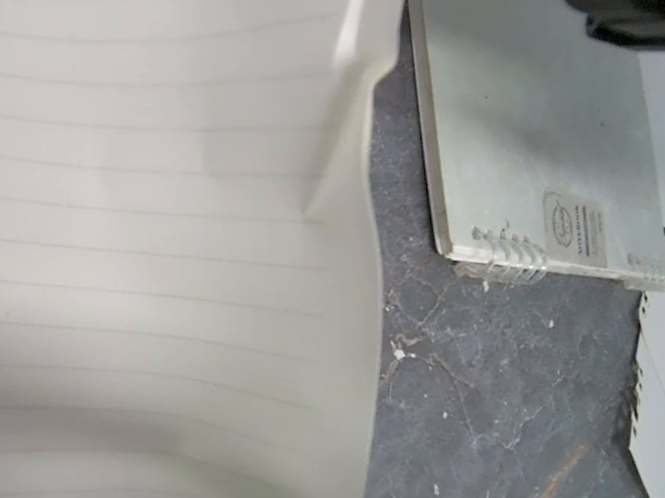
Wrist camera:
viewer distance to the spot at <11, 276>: 0.098 m.
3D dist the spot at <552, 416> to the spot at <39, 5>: 0.252 m.
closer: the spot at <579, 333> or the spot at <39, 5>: The spot at <39, 5>.
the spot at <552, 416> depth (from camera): 0.262 m.
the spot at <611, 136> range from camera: 0.348 m.
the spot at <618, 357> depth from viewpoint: 0.320 m.
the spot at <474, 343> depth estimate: 0.228 m.
